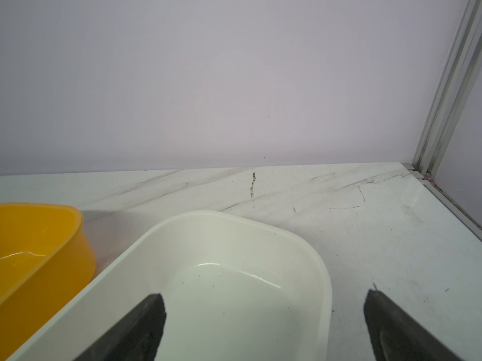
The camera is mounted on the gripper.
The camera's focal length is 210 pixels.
From fingertips to the yellow bin at (29, 259), what's the distance? Report lengths in inches. Digits only.
12.5
